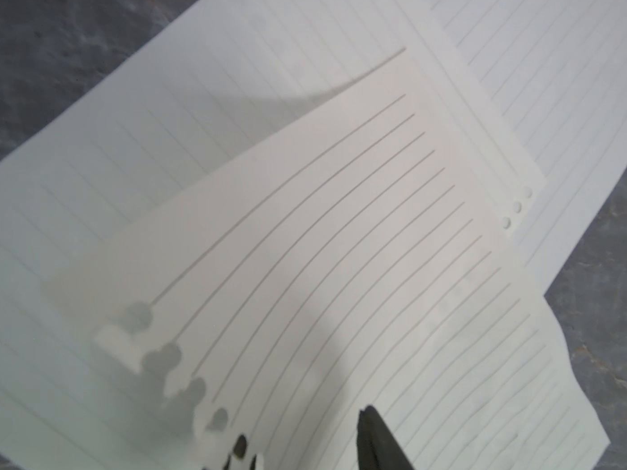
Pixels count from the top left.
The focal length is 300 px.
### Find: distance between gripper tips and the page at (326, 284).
Roughly 40 mm.

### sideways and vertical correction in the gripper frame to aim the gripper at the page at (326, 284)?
6 mm right, then 27 mm up.

